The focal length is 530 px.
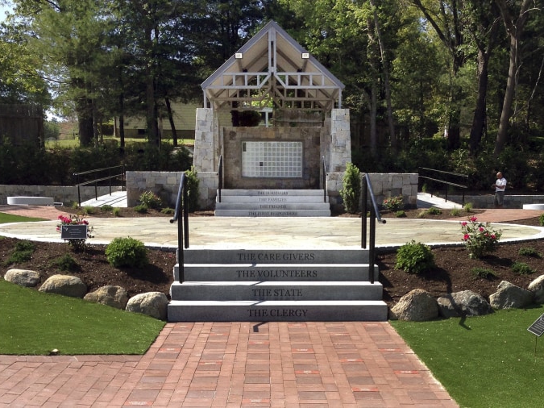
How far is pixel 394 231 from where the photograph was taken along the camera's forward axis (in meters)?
11.3

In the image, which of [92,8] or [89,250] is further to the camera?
[92,8]

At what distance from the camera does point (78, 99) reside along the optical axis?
2723 centimetres

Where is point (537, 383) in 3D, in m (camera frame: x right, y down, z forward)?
(2.75, 1.85, 5.38)

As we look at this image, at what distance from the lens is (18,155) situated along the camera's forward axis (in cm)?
2476

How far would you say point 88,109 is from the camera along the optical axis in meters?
27.8

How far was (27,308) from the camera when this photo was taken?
275 inches

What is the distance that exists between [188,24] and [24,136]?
10527mm

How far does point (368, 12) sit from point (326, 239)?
17.6 meters

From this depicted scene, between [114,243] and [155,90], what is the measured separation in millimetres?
22626

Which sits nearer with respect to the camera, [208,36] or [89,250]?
[89,250]

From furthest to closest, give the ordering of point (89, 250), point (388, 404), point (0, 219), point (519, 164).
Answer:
point (519, 164) > point (0, 219) > point (89, 250) > point (388, 404)

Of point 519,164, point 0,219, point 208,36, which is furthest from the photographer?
point 208,36

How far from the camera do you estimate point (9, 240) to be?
970cm

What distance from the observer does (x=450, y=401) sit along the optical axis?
5108 millimetres

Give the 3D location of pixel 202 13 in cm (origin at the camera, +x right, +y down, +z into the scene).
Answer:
(-374, -1029, 2852)

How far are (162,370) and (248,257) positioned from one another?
3074 millimetres

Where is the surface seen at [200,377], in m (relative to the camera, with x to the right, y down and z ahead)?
(-0.76, 1.85, 5.64)

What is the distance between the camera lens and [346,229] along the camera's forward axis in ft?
37.4

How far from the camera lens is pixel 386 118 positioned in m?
30.9

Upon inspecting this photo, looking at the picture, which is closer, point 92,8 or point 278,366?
point 278,366

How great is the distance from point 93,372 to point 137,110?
2564 cm

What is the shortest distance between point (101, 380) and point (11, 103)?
29.7 meters
